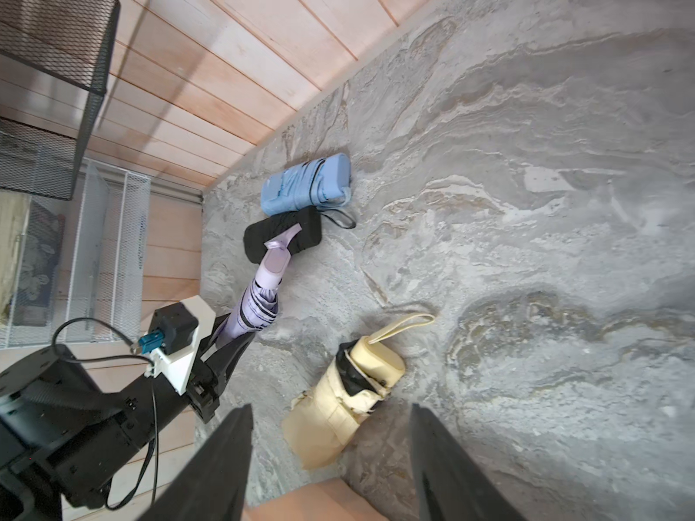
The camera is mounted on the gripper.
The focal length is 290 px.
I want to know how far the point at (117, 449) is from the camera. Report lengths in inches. approximately 9.8 in
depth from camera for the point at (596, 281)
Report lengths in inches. approximately 8.7 in
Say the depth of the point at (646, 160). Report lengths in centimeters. approximately 21.0 cm
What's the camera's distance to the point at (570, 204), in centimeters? approximately 23.5 cm
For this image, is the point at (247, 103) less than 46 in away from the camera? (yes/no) yes
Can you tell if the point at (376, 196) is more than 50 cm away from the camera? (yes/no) no
